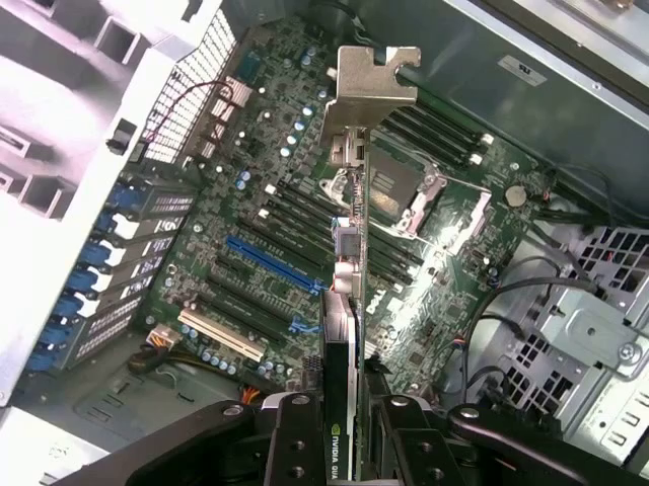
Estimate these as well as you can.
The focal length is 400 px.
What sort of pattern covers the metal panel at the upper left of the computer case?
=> A grid of small holes
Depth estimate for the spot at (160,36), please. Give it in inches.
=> Approximately 14.4 in.
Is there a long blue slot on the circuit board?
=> Yes, there is
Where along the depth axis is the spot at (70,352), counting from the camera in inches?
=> Approximately 10.7 in.
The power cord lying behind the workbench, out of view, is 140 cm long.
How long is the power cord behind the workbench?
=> The power cord behind the workbench is 140 cm long.
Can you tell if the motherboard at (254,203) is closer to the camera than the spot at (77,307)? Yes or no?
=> No.
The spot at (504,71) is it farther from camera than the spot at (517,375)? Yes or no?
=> No.
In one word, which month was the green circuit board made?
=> Unknown
